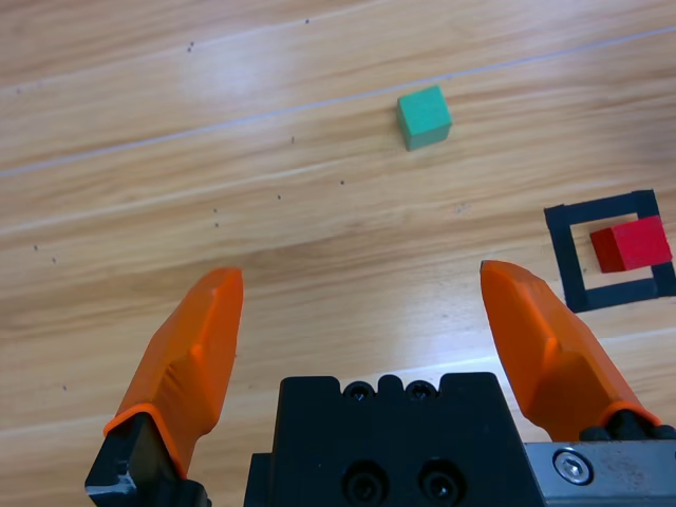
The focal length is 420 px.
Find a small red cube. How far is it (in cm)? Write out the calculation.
Location: (632, 245)
Edges: (625, 224), (637, 268)
Span in the image = √((637 − 625)² + (268 − 224)²) = 46 px
True span ≈ 3.8 cm
Distance from the camera = focal length × true span ÷ span in the image = 420 × 3.8 ÷ 46 = 34.7 cm
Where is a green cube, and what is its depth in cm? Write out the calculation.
Location: (424, 115)
Edges: (416, 92), (432, 143)
Span in the image = √((432 − 416)² + (143 − 92)²) = 53 px
True span ≈ 5.0 cm
Distance from the camera = focal length × true span ÷ span in the image = 420 × 5.0 ÷ 53 = 39.6 cm
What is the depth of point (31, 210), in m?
0.464
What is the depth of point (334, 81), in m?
0.439
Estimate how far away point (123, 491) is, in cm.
6.9
